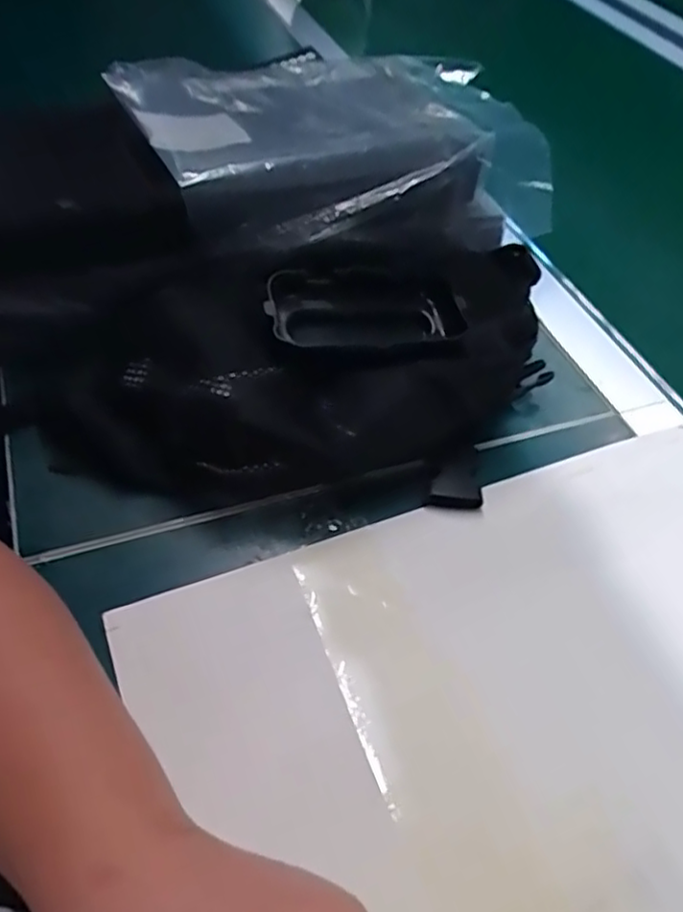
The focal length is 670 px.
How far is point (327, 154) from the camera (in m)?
0.41
